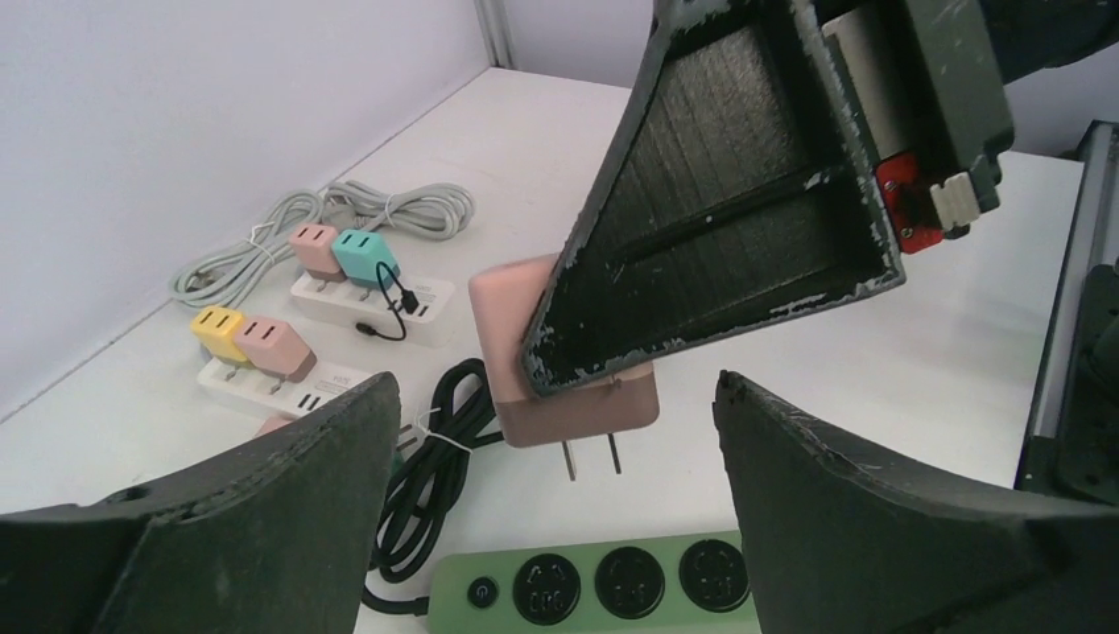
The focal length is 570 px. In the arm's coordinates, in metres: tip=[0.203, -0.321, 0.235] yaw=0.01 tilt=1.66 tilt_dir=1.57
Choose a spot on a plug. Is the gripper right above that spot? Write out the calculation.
Plug: pixel (277, 350)
Going straight down, the gripper lands at: (556, 386)
Error right in the image ≈ -0.230 m
Error up in the image ≈ 0.177 m
Image right, in the arm's axes = (cos(yaw), sin(yaw)) = (cos(0.01), sin(0.01)) = (1.000, 0.010)
Image up, in the arm's axes = (-sin(yaw), cos(yaw)) = (-0.010, 1.000)
Move = error right × image right + error up × image up = -0.230 × (1.000, 0.010) + 0.177 × (-0.010, 1.000) = (-0.232, 0.175) m
New position = tip + move = (0.203, -0.321) + (-0.232, 0.175) = (-0.029, -0.146) m
Distance to move = √((-0.232)² + 0.175²) = 0.291 m
Lined up (within 0.02 m)? 0.291 ≥ 0.02, so no
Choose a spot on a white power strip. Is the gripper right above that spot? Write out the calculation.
White power strip: pixel (335, 303)
Going straight down, the gripper lands at: (556, 386)
Error right in the image ≈ -0.229 m
Error up in the image ≈ 0.264 m
Image right, in the arm's axes = (cos(yaw), sin(yaw)) = (cos(0.01), sin(0.01)) = (1.000, 0.010)
Image up, in the arm's axes = (-sin(yaw), cos(yaw)) = (-0.010, 1.000)
Move = error right × image right + error up × image up = -0.229 × (1.000, 0.010) + 0.264 × (-0.010, 1.000) = (-0.232, 0.262) m
New position = tip + move = (0.203, -0.321) + (-0.232, 0.262) = (-0.029, -0.059) m
Distance to move = √((-0.232)² + 0.262²) = 0.350 m
Lined up (within 0.02 m)? 0.350 ≥ 0.02, so no
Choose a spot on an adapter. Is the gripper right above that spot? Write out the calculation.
Adapter: pixel (359, 247)
Going straight down, the gripper lands at: (556, 386)
Error right in the image ≈ -0.190 m
Error up in the image ≈ 0.276 m
Image right, in the arm's axes = (cos(yaw), sin(yaw)) = (cos(0.01), sin(0.01)) = (1.000, 0.010)
Image up, in the arm's axes = (-sin(yaw), cos(yaw)) = (-0.010, 1.000)
Move = error right × image right + error up × image up = -0.190 × (1.000, 0.010) + 0.276 × (-0.010, 1.000) = (-0.193, 0.274) m
New position = tip + move = (0.203, -0.321) + (-0.193, 0.274) = (0.010, -0.047) m
Distance to move = √((-0.193)² + 0.274²) = 0.335 m
Lined up (within 0.02 m)? 0.335 ≥ 0.02, so no
